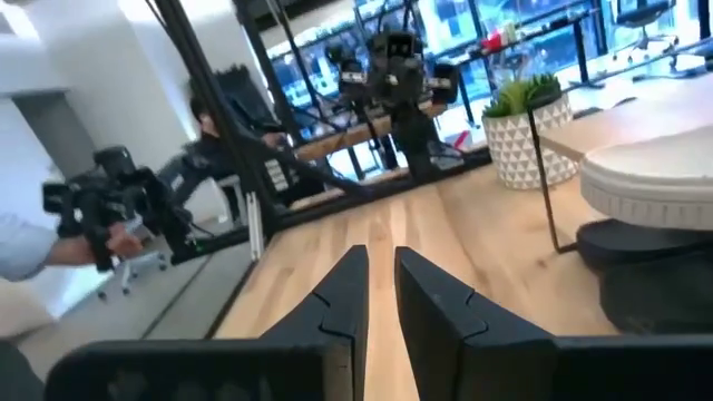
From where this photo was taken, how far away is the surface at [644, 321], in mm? That's 278 mm.
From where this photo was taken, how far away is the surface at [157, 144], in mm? That's 3883 mm.
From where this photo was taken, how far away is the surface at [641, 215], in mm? That's 169 mm.
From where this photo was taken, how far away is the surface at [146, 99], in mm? That's 3754 mm.
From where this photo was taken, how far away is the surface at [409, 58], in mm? That's 566 mm.
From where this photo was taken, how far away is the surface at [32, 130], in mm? That's 3343 mm.
